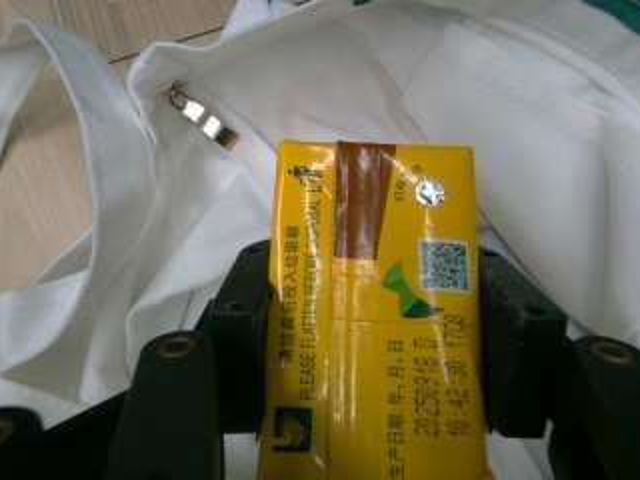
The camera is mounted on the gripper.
point (383, 421) distance from viewpoint (metres): 0.07
point (83, 101) depth value (metres): 0.14
measured depth of the yellow carton seen at (377, 301) (metres): 0.07
point (543, 147) camera distance (metres): 0.17
spatial distance point (359, 415) to the yellow carton seen at (377, 301) (metres): 0.02
camera depth of point (359, 415) (metres): 0.07
closer one (point (41, 397), point (543, 109)): point (41, 397)
